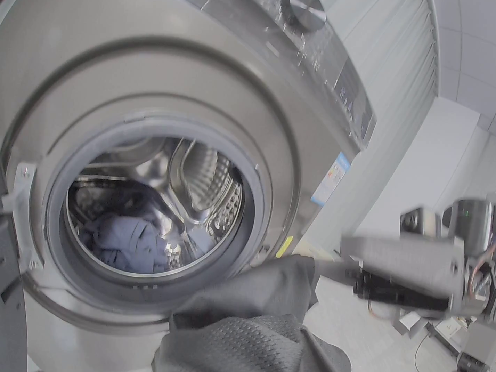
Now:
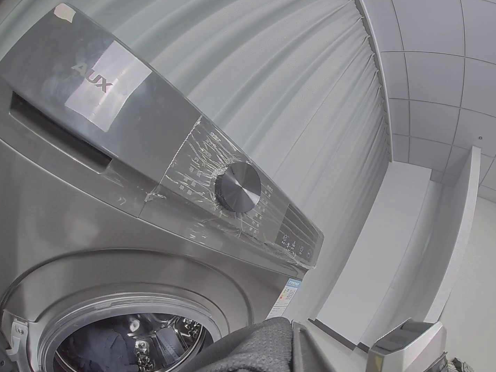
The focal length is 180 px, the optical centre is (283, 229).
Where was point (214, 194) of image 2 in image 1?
[280, 7]
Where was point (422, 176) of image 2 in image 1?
[469, 119]
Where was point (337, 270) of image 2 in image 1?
[368, 201]
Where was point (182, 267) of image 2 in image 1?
[234, 85]
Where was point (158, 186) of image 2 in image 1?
out of view
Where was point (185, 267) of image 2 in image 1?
[237, 87]
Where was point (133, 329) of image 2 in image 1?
[164, 230]
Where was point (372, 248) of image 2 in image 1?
[407, 184]
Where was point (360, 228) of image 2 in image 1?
[397, 161]
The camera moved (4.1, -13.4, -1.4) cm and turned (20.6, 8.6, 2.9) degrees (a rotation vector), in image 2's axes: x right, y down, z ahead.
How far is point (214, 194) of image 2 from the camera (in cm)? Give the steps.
Match in image 1: (280, 7)
Lens distortion: too large to triangulate
Depth by eye ≈ 18.9 cm
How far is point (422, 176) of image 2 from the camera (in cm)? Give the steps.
Match in image 1: (469, 119)
Lens distortion: too large to triangulate
Depth by eye ≈ 235.6 cm
